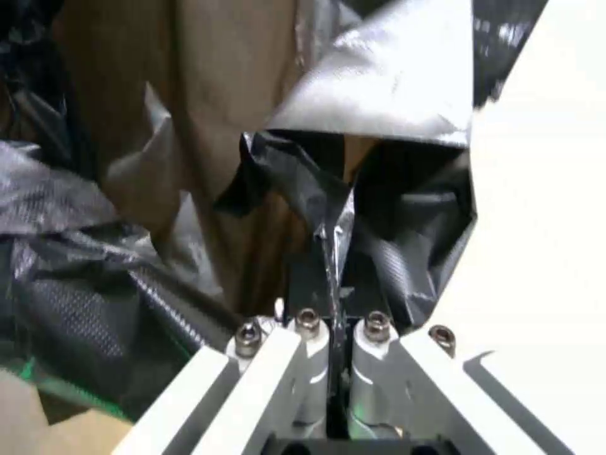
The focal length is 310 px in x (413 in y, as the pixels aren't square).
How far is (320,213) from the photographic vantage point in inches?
4.75

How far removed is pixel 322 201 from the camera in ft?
0.396

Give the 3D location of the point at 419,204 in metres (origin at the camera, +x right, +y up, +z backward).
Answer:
(0.047, 0.007, -0.126)

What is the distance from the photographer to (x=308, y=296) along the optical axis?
104mm

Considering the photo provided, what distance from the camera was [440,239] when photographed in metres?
0.127

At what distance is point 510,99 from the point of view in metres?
0.347

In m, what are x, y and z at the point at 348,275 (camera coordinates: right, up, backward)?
(0.016, -0.013, -0.111)

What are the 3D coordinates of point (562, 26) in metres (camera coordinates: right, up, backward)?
(0.261, 0.154, -0.310)

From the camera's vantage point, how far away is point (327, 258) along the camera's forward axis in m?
0.114

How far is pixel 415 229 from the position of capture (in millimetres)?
127

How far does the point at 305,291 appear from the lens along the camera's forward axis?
0.105 meters

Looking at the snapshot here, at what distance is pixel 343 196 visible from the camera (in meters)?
0.119
